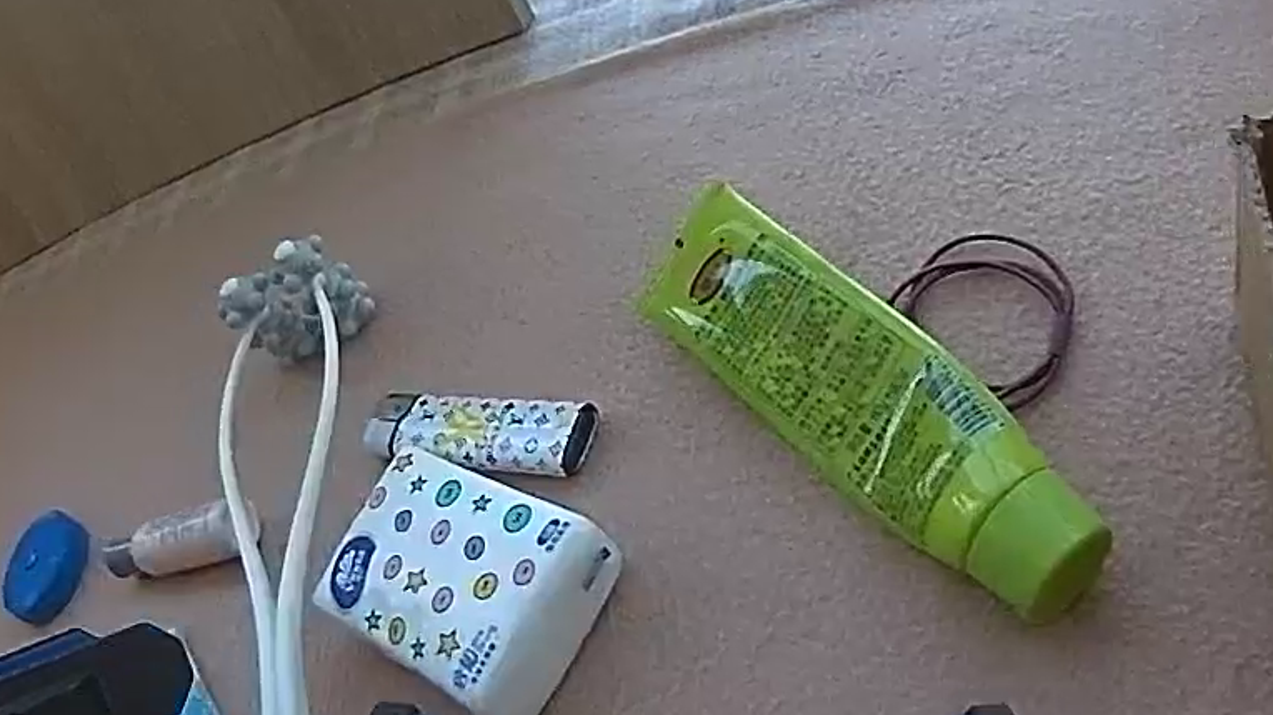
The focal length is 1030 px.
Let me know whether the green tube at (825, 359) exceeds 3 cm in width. yes
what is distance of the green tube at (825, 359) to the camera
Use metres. 0.253
